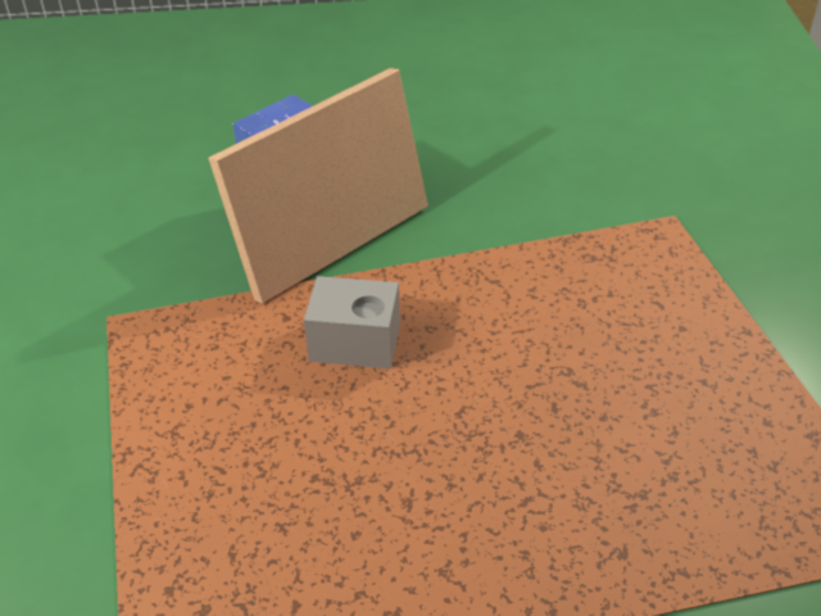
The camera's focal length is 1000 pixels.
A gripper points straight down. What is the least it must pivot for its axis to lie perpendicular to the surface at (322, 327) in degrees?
88
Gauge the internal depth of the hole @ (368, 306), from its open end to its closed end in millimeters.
7
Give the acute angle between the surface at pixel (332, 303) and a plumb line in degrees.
90
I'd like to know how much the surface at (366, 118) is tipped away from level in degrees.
74
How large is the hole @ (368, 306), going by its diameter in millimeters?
24
